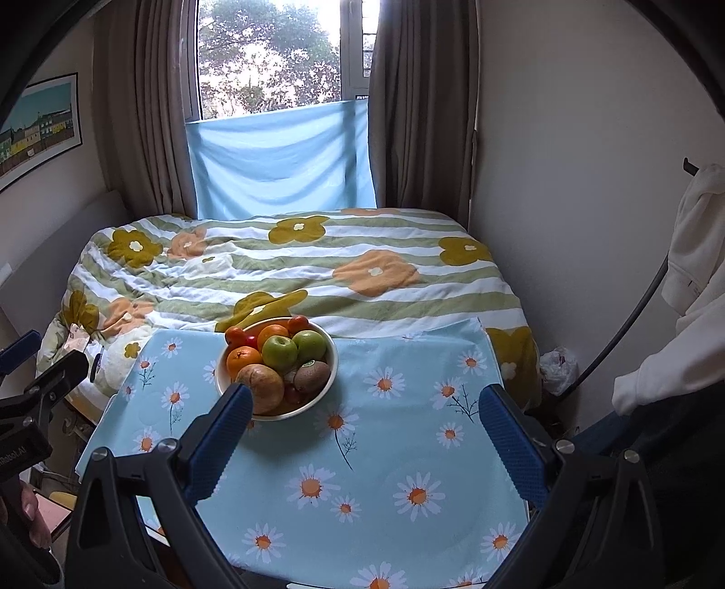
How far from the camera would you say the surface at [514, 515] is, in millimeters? 245 mm.
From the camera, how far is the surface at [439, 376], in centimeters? I'd estimate 42.8 cm.
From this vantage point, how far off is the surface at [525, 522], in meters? Approximately 0.232 m.
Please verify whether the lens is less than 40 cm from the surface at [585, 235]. No.
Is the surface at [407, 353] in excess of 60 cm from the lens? No.
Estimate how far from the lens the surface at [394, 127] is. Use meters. Approximately 1.225 m.
